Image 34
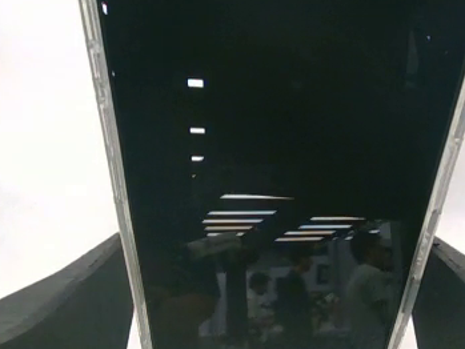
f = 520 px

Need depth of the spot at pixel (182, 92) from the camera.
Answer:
10.7 centimetres
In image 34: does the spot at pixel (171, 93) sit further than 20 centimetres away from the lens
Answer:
nope
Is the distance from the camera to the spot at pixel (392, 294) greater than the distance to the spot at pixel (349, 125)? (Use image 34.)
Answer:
yep
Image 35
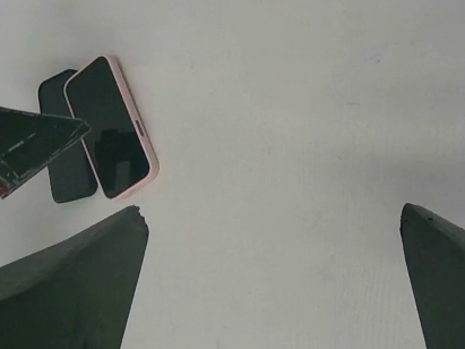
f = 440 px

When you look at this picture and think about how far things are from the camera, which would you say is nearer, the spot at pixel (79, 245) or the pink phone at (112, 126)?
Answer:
the spot at pixel (79, 245)
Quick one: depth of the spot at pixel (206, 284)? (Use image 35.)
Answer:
42.4 centimetres
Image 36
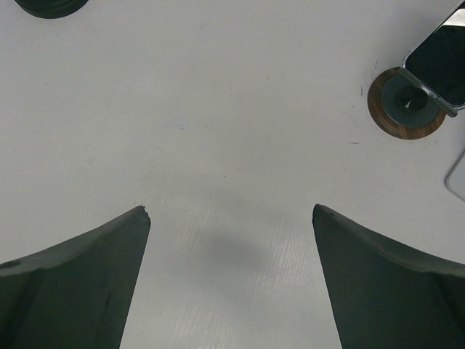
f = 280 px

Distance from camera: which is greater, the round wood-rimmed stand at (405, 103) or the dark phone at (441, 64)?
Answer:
the round wood-rimmed stand
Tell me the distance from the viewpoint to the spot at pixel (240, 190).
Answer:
32.5 centimetres
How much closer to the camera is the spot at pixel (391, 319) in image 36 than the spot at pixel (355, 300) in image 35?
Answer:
25.8 centimetres
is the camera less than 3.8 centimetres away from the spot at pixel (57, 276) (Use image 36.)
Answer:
nope
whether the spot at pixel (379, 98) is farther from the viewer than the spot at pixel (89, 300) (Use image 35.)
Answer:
yep
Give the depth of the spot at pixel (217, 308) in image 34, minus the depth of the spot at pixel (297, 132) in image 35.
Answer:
-27.2 centimetres
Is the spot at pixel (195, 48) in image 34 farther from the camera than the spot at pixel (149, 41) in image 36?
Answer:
nope
